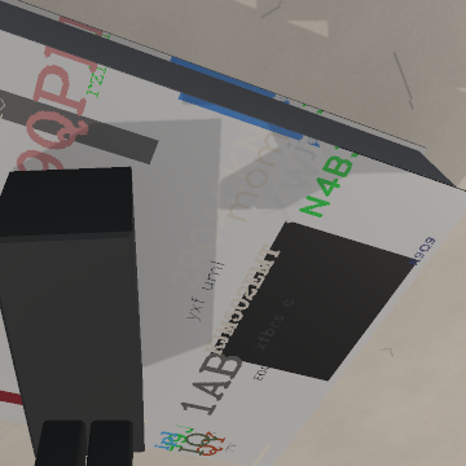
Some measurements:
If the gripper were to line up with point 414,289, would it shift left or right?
right
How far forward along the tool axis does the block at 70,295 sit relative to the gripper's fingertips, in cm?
around 2.3 cm
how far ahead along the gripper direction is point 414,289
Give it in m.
around 0.093 m
